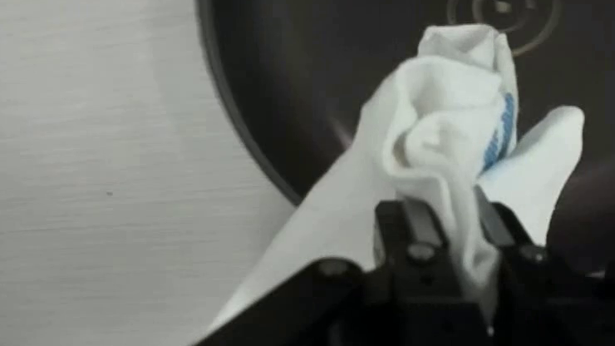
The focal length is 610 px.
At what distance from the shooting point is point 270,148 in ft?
1.13

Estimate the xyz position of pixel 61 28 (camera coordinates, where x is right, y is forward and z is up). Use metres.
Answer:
(-0.159, 0.399, 0.094)

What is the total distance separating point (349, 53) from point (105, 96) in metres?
0.17

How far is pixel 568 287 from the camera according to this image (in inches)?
4.57

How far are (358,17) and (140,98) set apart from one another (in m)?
0.16

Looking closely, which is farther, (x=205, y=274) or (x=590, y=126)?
(x=205, y=274)

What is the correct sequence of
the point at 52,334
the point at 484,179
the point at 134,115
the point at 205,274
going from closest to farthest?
the point at 484,179, the point at 134,115, the point at 205,274, the point at 52,334

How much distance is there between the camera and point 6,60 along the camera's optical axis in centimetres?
41.8

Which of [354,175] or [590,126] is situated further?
[590,126]

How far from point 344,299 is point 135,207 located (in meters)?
0.37

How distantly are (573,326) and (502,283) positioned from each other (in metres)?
0.03

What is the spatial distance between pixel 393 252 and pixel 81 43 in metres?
0.33

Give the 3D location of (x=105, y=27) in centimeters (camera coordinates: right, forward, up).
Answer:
(-12.9, 39.1, 9.3)

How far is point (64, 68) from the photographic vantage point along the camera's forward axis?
1.355ft

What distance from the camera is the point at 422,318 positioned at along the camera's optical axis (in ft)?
0.33

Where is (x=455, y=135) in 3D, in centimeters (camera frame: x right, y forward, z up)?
(3.8, 15.6, 1.0)

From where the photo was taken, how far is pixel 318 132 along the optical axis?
0.37m

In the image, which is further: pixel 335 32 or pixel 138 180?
pixel 138 180

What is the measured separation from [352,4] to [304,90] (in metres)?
0.06

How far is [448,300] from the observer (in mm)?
106

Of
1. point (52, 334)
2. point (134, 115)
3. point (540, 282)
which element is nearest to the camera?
point (540, 282)

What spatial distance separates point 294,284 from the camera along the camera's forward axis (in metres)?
0.12

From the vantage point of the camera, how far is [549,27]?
33.1cm
